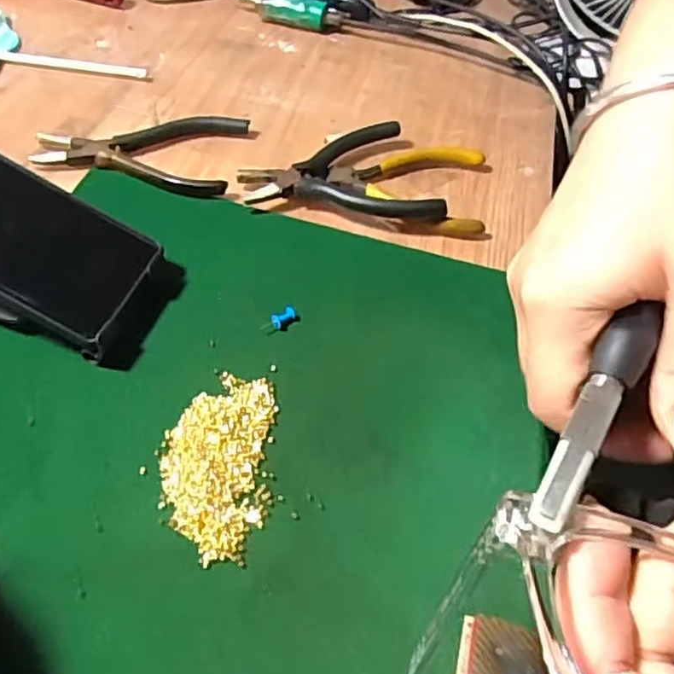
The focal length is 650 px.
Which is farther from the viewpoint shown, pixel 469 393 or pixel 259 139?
pixel 259 139

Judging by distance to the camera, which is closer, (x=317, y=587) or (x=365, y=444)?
(x=317, y=587)

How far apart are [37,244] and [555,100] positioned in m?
0.42

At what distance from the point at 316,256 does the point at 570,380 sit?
215mm

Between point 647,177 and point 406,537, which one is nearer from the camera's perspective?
point 647,177

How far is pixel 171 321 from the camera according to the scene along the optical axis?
35.1 centimetres

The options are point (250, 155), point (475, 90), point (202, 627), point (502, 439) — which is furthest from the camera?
point (475, 90)

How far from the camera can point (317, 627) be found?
0.899 ft

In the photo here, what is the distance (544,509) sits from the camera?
0.517ft

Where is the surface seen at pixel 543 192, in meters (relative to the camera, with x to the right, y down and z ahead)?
(0.142, -0.102, 0.452)

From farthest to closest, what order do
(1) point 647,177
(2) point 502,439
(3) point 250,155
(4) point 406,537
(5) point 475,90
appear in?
1. (5) point 475,90
2. (3) point 250,155
3. (2) point 502,439
4. (4) point 406,537
5. (1) point 647,177

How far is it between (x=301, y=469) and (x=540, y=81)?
400mm

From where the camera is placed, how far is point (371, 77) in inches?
20.52

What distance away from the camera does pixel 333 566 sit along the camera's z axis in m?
0.29

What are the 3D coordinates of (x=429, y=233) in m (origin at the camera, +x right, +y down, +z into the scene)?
(0.059, -0.068, 0.415)

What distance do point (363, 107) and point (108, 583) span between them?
1.239 ft

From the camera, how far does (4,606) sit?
0.875 ft

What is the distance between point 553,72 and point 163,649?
505 mm

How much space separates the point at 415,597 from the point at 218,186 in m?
0.26

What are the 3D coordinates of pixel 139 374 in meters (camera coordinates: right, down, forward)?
(-0.102, 0.018, 0.330)

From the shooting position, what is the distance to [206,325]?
35.1 centimetres

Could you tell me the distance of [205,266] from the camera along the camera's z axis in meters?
0.38

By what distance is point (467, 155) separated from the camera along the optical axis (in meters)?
0.45
